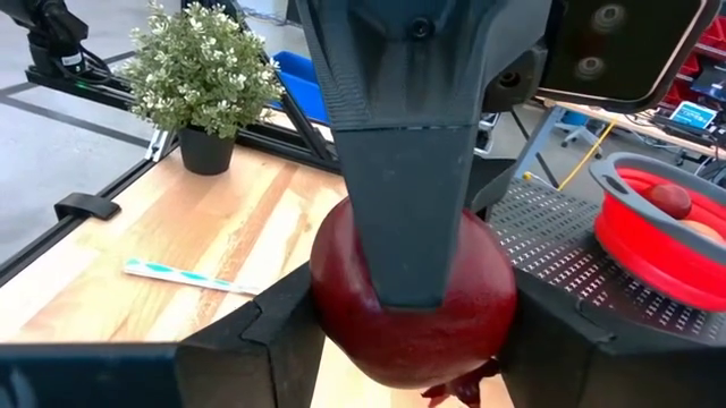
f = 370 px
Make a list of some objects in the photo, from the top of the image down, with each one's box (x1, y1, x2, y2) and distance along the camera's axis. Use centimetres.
1. potted green plant: [121, 2, 282, 176]; 42.0 cm
2. blue plastic bin: [273, 51, 329, 124]; 237.2 cm
3. red collapsible colander: [590, 153, 726, 312]; 32.3 cm
4. black perforated metal tray: [490, 180, 726, 345]; 39.2 cm

